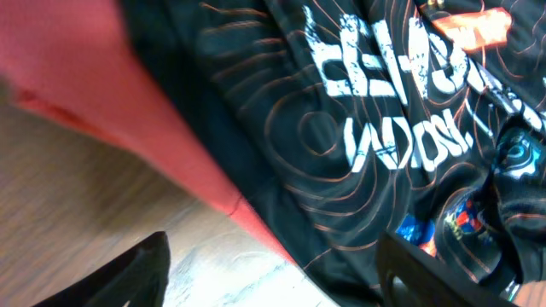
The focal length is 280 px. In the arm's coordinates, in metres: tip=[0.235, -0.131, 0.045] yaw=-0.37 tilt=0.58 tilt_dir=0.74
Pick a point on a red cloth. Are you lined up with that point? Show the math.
Red cloth: pixel (82, 81)
Where the gripper would land: (243, 227)
Gap right in the picture ~ -0.074 m
Gap up in the picture ~ 0.067 m
Picture right, in the arm's axes = (cos(yaw), sin(yaw)) = (cos(-0.37), sin(-0.37)) = (0.932, -0.362)
Picture up, in the arm's axes = (-sin(yaw), cos(yaw)) = (0.362, 0.932)
Move = gap right * picture right + gap up * picture up = -0.074 * (0.932, -0.362) + 0.067 * (0.362, 0.932) = (-0.045, 0.089) m
Goal = tip + move = (0.235, -0.131) + (-0.045, 0.089) = (0.190, -0.042) m
Length of the move = sqrt((-0.045)**2 + 0.089**2) = 0.100 m
Lined up (within 0.02 m)? 0.100 >= 0.02, so no
